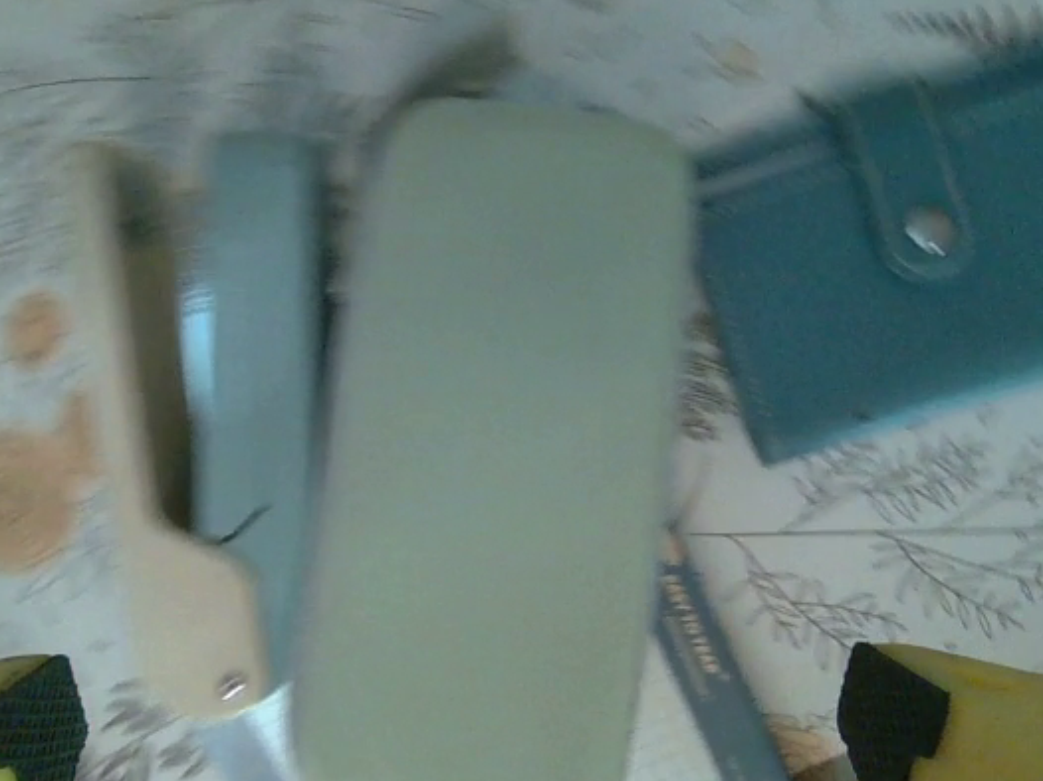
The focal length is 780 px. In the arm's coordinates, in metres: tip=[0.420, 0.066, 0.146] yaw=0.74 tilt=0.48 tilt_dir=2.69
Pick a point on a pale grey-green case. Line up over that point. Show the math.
Pale grey-green case: at (494, 472)
Going straight down, the gripper lands at: (517, 563)
Error right in the picture ≈ -0.004 m
Error up in the picture ≈ 0.019 m
Picture right, in the arm's axes = (cos(yaw), sin(yaw)) = (cos(0.74), sin(0.74)) = (0.738, 0.674)
Picture up, in the arm's axes = (-sin(yaw), cos(yaw)) = (-0.674, 0.738)
Move = error right × picture right + error up × picture up = -0.004 × (0.738, 0.674) + 0.019 × (-0.674, 0.738) = (-0.016, 0.011) m
Target = tip + move = (0.420, 0.066) + (-0.016, 0.011) = (0.404, 0.077) m
Length of the move = √((-0.016)² + 0.011²) = 0.019 m
Lined up before the move (within 0.02 m)? 0.019 < 0.02, so yes
